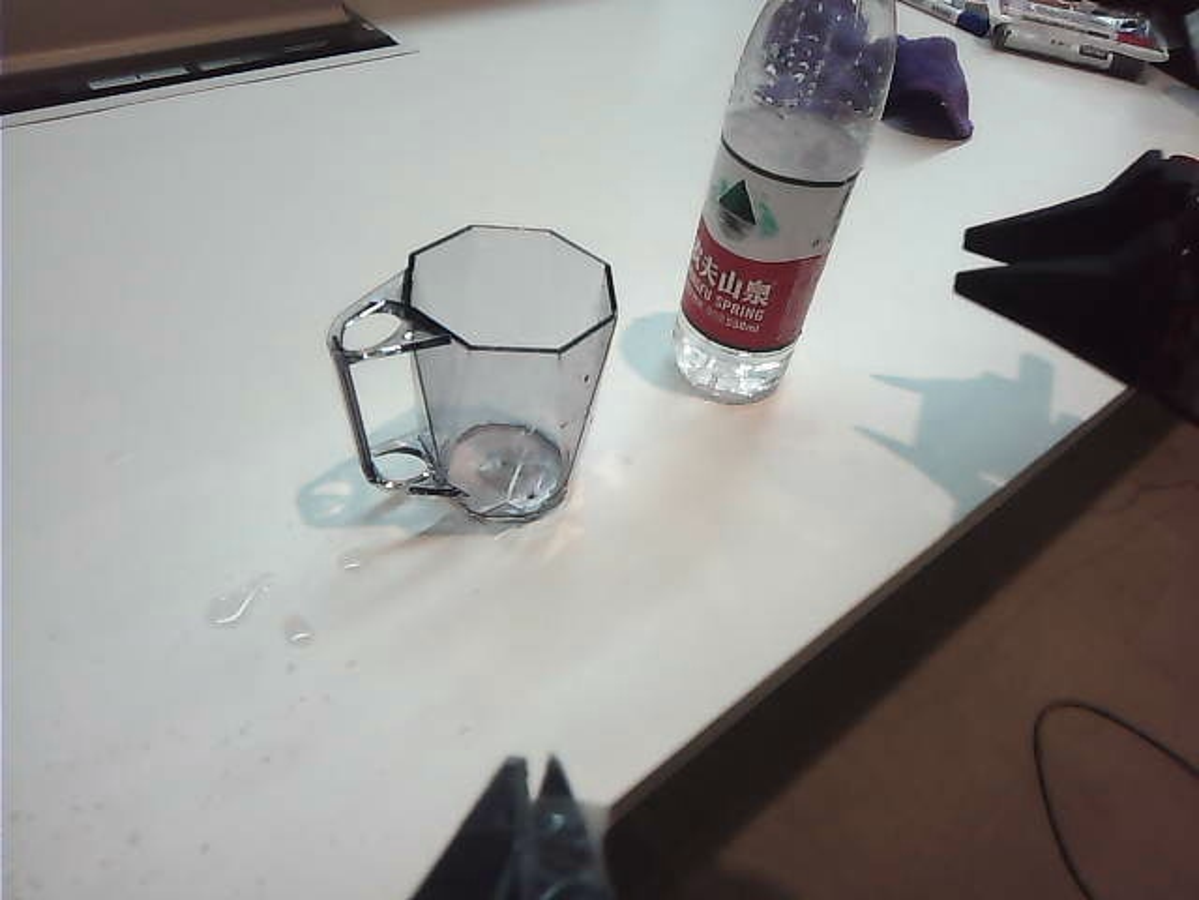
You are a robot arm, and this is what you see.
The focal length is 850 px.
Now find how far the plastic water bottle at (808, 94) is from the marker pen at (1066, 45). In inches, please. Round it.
27 inches
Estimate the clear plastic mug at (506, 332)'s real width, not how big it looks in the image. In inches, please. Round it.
4 inches
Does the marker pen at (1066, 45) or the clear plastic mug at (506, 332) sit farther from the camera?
The marker pen
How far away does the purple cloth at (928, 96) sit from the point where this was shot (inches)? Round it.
27 inches
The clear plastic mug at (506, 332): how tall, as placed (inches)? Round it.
4 inches
